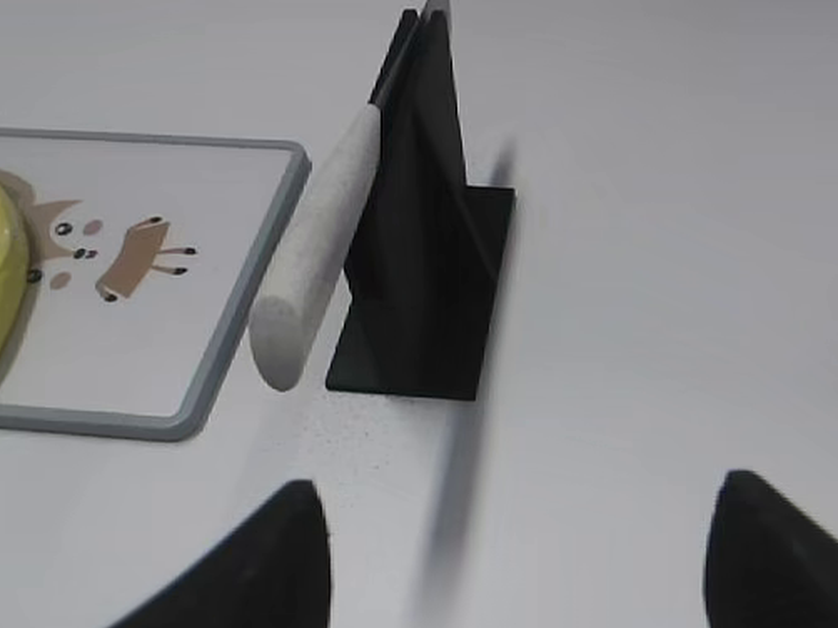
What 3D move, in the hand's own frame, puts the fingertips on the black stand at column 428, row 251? 0.040m left; 0.040m down; 0.293m forward.
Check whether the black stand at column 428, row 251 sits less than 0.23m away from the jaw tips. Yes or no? No.
